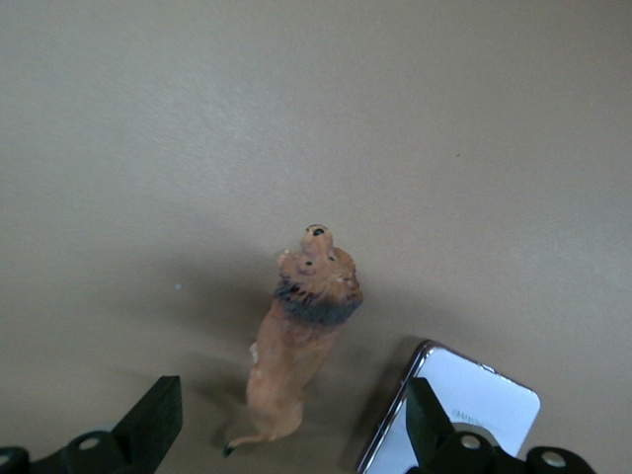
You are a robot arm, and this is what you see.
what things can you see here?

there's a small toy lion and a phone on a plain surface, with the gripper's fingers at the bottom edge.

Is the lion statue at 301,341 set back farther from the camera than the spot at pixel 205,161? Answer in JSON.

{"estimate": false}

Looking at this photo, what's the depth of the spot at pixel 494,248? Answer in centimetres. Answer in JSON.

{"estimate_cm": 22.2}

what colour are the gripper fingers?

black

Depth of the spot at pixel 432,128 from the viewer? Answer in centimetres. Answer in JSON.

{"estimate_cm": 21.1}

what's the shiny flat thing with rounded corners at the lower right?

it looks like a phone lying on the surface.

